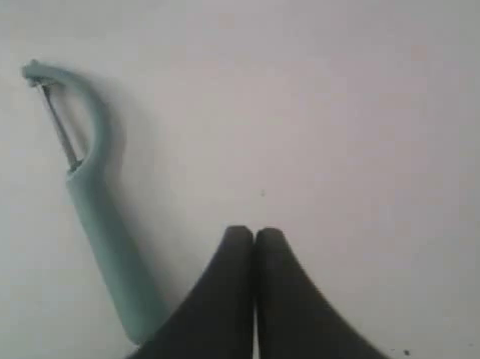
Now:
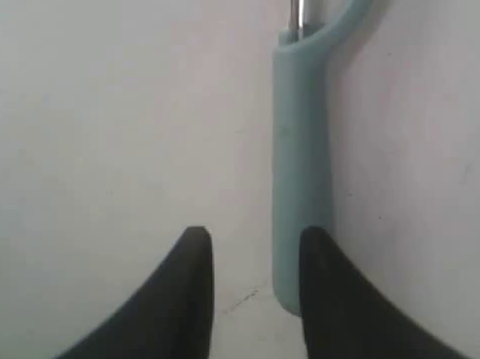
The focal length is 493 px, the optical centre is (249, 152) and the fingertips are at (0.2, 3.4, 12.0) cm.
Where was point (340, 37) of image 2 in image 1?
[98, 159]
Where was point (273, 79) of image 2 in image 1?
[71, 198]
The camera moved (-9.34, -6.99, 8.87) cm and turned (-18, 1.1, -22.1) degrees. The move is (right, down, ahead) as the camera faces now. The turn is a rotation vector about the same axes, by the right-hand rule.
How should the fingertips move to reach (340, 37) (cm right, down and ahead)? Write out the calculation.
In image 1: (98, 159)
Lens distortion: small
Corrected for the turn = (98, 159) rotated by (18, -1.1, 22.1) degrees = (118, -62)
Disparity in x = 118 - 340 = -222 px
Pixels from centre = 118 - 249 = -131 px
Depth = (focal length * move right - pixels from centre * move ahead) / disparity = (493 * (-9.34) - (-131) * 8.87) / (-222) = (-4604.62 - (-1161.97)) / (-222) = -3442.65 / (-222) = 15.5 cm
Right of the camera = (x - centre x) * depth / focal length = (340 - 249) * 15.5 / 493 = 2.9 cm
Down from the camera = (y - centre y) * depth / focal length = (37 - 152) * 15.5 / 493 = -3.6 cm
From the fingertips = (right, down, depth) - fingertips = (2.9, -3.6, 15.5) - (0.2, 3.4, 12.0) = (2.7, -7.0, 3.5) cm
If I closed now, would that point be between the fingertips? no
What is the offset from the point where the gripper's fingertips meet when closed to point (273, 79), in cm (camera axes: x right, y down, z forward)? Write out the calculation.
In image 1: (71, 198)
Lens distortion: small
Corrected for the turn = (71, 198) rotated by (18, -1.1, 22.1) degrees = (79, -32)
Disparity in x = 79 - 273 = -194 px
Pixels from centre = 79 - 249 = -170 px
Depth = (focal length * move right - pixels from centre * move ahead) / disparity = (493 * (-9.34) - (-170) * 8.87) / (-194) = (-4604.62 - (-1507.9)) / (-194) = -3096.72 / (-194) = 16.0 cm
Right of the camera = (x - centre x) * depth / focal length = (273 - 249) * 16.0 / 493 = 0.8 cm
Down from the camera = (y - centre y) * depth / focal length = (79 - 152) * 16.0 / 493 = -2.4 cm
From the fingertips = (right, down, depth) - fingertips = (0.8, -2.4, 16.0) - (0.2, 3.4, 12.0) = (0.6, -5.8, 4.0) cm
If I closed now, would that point be between the fingertips? no
